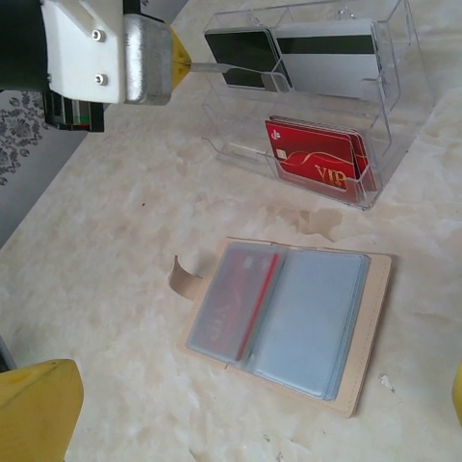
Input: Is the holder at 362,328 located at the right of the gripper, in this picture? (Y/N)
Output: Y
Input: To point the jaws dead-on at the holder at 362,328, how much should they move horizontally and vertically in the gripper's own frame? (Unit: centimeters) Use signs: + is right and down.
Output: (6.1, 8.5)
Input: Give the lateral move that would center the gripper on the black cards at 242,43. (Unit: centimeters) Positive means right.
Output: -2.0
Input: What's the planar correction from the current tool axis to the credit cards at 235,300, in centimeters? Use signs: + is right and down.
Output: (-2.4, 10.3)
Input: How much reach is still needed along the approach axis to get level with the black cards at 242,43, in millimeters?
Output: 289
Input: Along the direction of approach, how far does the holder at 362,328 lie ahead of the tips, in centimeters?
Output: 12.0
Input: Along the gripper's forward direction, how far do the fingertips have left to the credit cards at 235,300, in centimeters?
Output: 17.6
